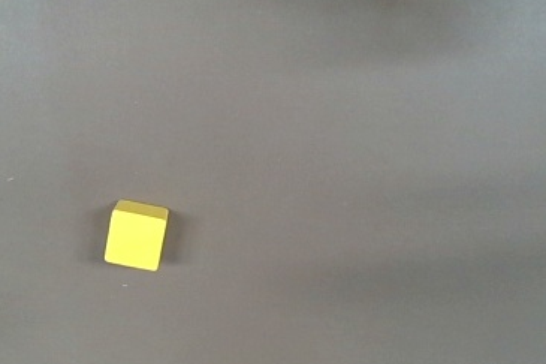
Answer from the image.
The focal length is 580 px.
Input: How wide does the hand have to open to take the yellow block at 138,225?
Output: 1.9 inches.
